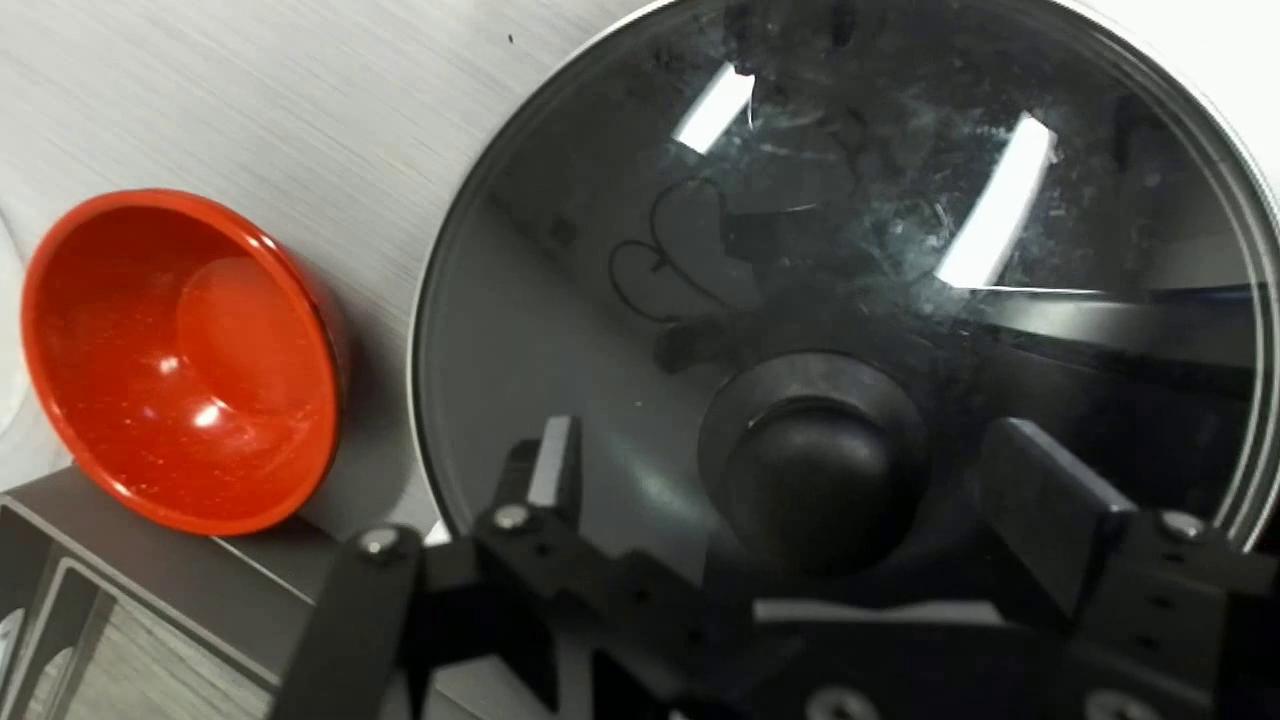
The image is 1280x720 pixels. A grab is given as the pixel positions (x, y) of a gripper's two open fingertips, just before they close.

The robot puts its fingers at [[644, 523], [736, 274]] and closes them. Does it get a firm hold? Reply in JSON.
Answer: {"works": false, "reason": "slips"}

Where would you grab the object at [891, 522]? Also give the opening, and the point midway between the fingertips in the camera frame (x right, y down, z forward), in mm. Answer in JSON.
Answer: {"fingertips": [[670, 437], [967, 463]], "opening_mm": 75, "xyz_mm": [44, 22, 190]}

